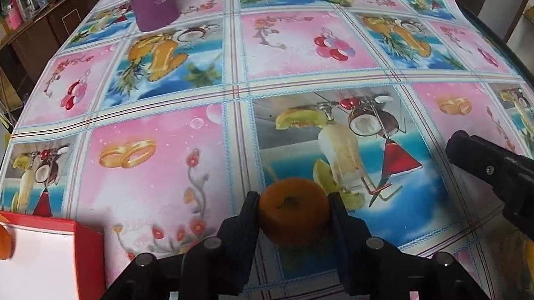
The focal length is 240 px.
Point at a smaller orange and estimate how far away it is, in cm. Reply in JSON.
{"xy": [293, 207], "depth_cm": 10.2}
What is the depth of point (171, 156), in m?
0.146
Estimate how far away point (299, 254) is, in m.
0.119
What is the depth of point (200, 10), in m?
0.272
